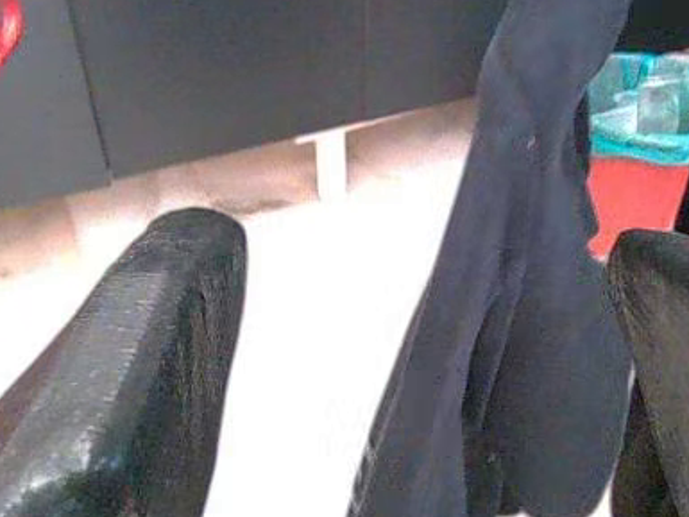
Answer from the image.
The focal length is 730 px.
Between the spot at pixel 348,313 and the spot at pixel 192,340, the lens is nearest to the spot at pixel 192,340.
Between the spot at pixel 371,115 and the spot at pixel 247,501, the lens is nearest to the spot at pixel 247,501.
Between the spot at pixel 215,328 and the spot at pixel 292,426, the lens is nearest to the spot at pixel 215,328.
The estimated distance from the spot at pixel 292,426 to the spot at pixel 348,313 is 195 mm.
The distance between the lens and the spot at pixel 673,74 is 1006 mm.
